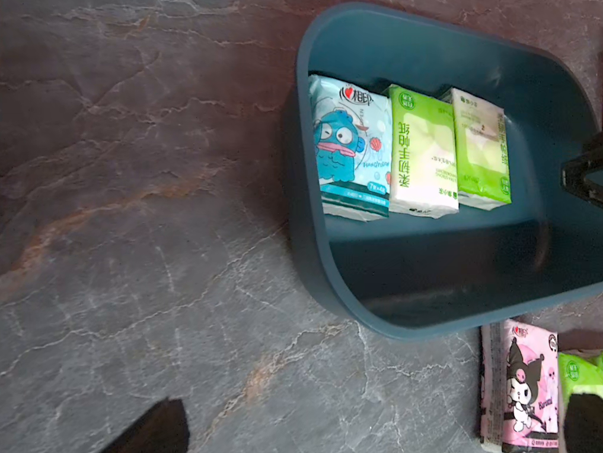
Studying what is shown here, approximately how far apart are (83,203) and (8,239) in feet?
0.094

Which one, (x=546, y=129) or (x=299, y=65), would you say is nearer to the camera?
(x=299, y=65)

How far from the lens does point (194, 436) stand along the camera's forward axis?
0.203 meters

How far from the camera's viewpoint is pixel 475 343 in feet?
0.877

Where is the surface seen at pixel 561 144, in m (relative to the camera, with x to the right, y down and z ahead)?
(0.212, -0.062, 0.289)

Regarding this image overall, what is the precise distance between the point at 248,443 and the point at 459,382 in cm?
13.6

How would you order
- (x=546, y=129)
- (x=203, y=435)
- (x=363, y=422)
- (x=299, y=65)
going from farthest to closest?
(x=546, y=129)
(x=363, y=422)
(x=203, y=435)
(x=299, y=65)

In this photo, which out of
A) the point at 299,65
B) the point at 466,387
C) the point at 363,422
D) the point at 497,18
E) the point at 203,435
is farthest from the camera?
the point at 497,18

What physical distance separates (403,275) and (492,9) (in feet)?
0.894

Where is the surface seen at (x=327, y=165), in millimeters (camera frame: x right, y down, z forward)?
(15, -31, 215)

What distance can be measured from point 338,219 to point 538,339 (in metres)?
0.156

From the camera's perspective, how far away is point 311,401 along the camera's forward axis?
8.80 inches

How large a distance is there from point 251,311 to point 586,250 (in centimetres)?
24.4

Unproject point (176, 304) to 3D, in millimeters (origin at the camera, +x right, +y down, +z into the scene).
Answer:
(-56, 34, 211)

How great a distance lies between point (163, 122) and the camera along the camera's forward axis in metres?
0.224

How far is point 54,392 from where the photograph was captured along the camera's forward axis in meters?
0.190

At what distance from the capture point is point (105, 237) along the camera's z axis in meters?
0.206

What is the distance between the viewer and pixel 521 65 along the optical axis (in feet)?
0.867

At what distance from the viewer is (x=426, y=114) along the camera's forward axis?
0.249 m

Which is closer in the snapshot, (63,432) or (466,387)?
(63,432)

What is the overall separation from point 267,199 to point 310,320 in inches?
2.67

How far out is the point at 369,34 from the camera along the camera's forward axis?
217 mm

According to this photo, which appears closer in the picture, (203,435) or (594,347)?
(203,435)
